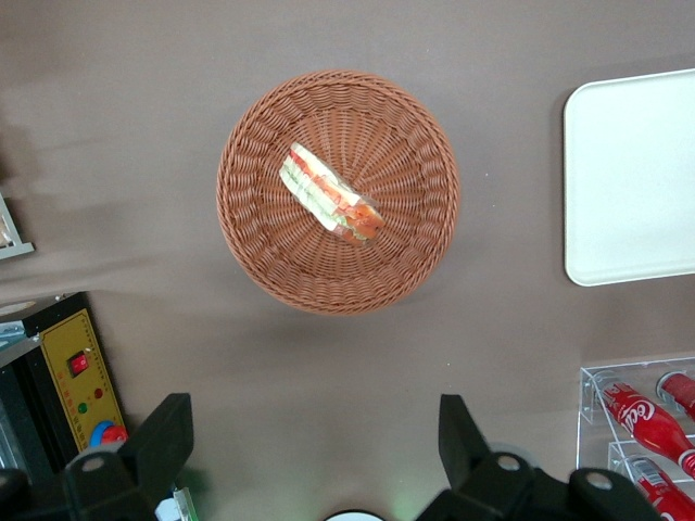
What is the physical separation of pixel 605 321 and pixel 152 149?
2.199 feet

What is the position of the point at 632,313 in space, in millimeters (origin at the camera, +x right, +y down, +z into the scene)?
(404, 67, 599)

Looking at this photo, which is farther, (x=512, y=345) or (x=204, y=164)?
(x=512, y=345)

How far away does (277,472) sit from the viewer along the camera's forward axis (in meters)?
0.66

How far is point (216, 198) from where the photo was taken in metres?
0.51

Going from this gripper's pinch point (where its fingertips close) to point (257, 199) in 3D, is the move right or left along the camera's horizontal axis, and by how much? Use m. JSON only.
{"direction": "left", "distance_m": 0.109}

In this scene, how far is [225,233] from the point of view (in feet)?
1.71

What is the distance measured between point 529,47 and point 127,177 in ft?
1.78

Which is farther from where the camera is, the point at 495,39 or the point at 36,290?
the point at 36,290

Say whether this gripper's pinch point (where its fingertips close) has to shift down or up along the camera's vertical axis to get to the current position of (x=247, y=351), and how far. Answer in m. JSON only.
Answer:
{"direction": "down", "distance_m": 0.072}

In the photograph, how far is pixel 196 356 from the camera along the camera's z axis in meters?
0.62

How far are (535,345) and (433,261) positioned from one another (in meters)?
0.22

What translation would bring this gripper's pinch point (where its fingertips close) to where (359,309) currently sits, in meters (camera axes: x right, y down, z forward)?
(0.024, 0.004, 0.378)

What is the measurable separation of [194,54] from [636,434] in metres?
0.73

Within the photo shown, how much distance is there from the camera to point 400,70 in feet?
1.73

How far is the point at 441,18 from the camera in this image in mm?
512

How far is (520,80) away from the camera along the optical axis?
52.8 cm

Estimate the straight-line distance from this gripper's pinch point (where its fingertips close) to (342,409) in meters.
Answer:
0.50

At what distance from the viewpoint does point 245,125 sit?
0.49m

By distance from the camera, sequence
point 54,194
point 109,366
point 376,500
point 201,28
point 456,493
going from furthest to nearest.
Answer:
point 376,500, point 109,366, point 54,194, point 201,28, point 456,493

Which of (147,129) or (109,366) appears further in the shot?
(109,366)

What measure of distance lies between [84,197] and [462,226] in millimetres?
511

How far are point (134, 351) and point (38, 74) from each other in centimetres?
38.4

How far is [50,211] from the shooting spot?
0.57 meters

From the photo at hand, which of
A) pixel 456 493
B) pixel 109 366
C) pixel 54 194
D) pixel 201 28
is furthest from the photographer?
pixel 109 366

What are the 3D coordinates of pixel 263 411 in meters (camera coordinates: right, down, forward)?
(-0.132, 0.222, 0.638)

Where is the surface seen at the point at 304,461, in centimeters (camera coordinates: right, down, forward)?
(-7.2, 30.7, 65.9)
